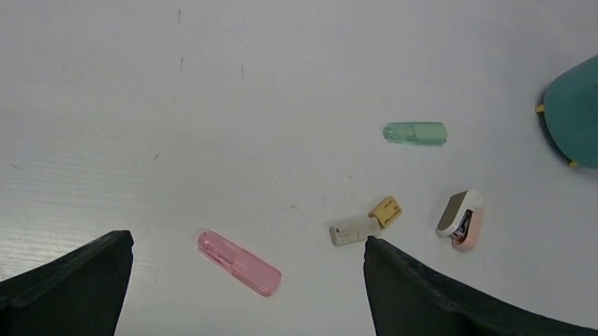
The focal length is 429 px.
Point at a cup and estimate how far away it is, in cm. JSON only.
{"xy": [581, 110], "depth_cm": 53.2}
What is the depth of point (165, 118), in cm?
40.8
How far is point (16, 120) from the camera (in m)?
0.36
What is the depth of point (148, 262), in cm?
37.2
